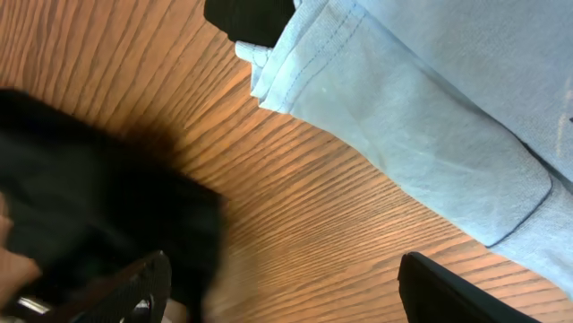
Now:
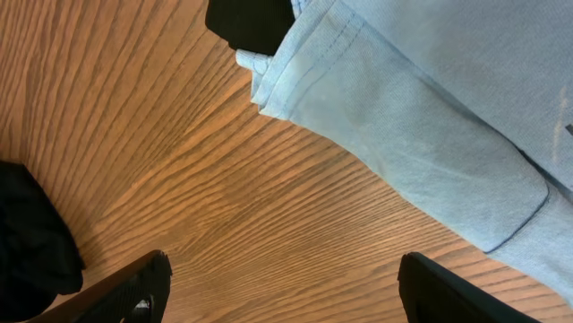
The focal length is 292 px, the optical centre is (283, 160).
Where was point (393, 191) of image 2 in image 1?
[394, 185]
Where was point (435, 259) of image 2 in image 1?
[436, 255]
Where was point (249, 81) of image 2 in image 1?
[248, 74]
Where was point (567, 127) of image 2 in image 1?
[571, 119]
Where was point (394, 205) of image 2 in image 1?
[395, 200]
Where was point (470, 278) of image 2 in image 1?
[471, 273]
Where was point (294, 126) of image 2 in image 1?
[294, 120]
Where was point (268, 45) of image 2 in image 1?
[267, 36]
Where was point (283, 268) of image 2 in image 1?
[283, 264]
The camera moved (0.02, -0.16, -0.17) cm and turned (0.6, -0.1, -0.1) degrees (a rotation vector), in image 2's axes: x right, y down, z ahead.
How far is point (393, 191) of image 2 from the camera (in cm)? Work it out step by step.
In image 1: (394, 185)
Lens distortion: small
Corrected for the turn = (394, 185) rotated by (-0.6, 0.1, 0.1) degrees = (395, 188)
Shift in y = 188 − 191 = -3 px, too small to triangulate
Estimated depth ≈ 18.0 cm
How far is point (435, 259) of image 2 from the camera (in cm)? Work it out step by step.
In image 1: (436, 255)
Lens distortion: small
Corrected for the turn = (436, 255) rotated by (-0.6, 0.1, 0.1) degrees = (437, 259)
Shift in x = 437 − 435 = 2 px, too small to triangulate
Estimated depth ≈ 19.6 cm
